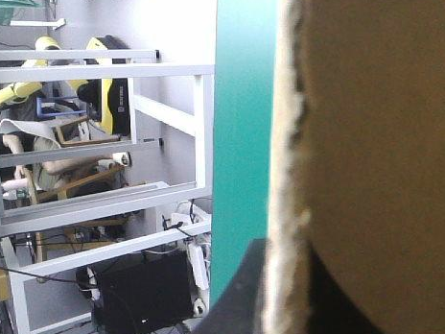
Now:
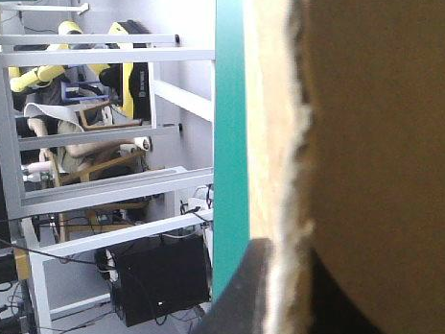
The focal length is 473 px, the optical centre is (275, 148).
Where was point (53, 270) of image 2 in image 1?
[31, 290]
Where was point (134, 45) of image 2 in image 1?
[113, 61]
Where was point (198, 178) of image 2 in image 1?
[180, 194]
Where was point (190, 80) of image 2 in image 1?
[171, 95]
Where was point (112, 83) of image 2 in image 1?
[91, 99]
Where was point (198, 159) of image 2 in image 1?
[179, 174]
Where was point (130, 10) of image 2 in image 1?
[109, 25]
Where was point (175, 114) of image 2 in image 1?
[155, 129]
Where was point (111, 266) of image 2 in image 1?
[93, 284]
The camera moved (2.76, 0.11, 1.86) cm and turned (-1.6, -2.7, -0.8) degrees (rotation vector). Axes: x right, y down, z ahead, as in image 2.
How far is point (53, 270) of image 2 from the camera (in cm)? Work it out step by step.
Same point in image 1: (31, 290)
Lens distortion: small
Without the rotation = (31, 290) rotated by (1.6, 2.7, 0.8) degrees = (59, 270)
Shift in x = 59 - 53 = 6 px, too small to triangulate
Depth: about 254.8 cm
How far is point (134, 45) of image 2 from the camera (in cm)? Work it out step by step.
Same point in image 1: (113, 61)
Lens distortion: small
Without the rotation = (113, 61) rotated by (1.6, 2.7, 0.8) degrees = (138, 47)
Shift in x = 138 - 134 = 4 px, too small to triangulate
Depth: about 328.6 cm
